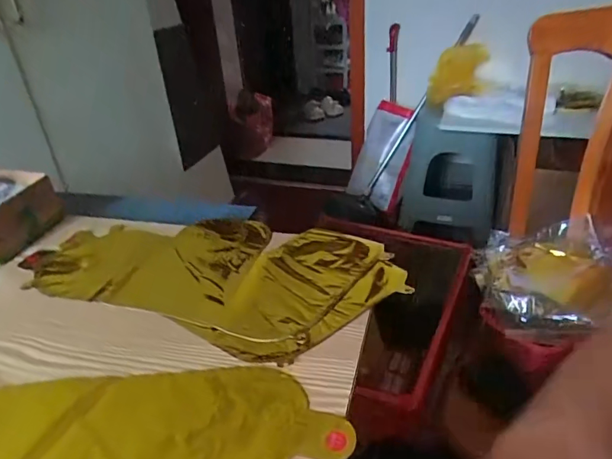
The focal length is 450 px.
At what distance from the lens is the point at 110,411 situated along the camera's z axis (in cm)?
37.5

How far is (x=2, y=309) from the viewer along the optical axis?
1.666 feet

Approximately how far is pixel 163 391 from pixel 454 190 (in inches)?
76.47

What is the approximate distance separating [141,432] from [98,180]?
877mm

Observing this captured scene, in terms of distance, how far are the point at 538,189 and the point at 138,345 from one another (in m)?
1.312

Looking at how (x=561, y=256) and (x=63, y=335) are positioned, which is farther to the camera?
(x=561, y=256)

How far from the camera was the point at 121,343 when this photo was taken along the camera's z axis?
0.442 metres

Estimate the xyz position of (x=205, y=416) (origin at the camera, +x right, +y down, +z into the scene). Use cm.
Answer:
(-8.1, 15.0, 36.4)

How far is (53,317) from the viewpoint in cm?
49.0

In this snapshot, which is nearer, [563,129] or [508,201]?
[563,129]

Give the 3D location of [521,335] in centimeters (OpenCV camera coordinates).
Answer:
(35.0, 17.3, 73.9)

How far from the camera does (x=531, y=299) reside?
75.9cm

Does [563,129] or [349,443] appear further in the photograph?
[563,129]

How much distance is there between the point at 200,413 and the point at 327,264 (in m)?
0.216

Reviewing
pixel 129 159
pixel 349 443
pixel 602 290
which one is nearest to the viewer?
pixel 349 443

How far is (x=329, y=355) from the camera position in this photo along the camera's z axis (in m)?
0.406

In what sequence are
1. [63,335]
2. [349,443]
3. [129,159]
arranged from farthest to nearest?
[129,159]
[63,335]
[349,443]

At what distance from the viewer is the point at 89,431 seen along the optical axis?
0.361 meters

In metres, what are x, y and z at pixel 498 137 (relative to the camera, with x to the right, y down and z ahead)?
(0.794, -0.380, 1.875)

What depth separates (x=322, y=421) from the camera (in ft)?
1.149

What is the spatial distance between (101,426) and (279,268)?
237 millimetres

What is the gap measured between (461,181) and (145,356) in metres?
1.907

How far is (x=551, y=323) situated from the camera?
2.380ft
